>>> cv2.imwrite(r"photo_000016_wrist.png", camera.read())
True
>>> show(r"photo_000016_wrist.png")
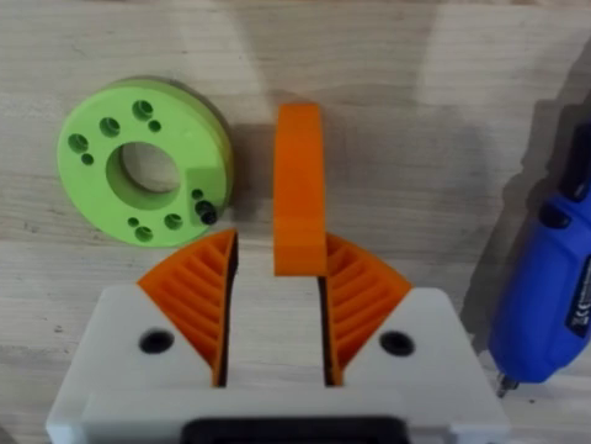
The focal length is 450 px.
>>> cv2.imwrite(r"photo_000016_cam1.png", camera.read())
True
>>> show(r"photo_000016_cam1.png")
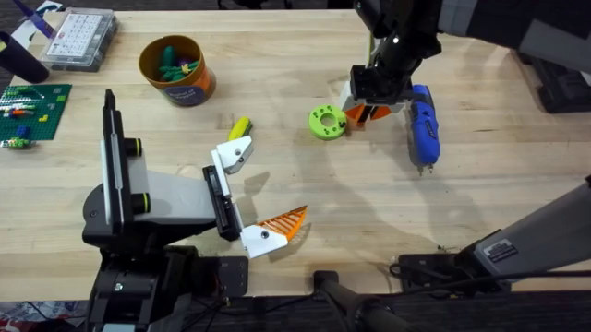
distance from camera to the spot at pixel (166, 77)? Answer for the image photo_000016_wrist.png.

Close to 22.0 cm.

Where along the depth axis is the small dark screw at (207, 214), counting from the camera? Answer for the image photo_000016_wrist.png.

23.5 cm.

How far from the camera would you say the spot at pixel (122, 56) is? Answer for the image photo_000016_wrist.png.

Roughly 21.4 cm from the viewpoint.

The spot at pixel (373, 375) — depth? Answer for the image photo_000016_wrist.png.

It's roughly 11.0 cm from the lens.

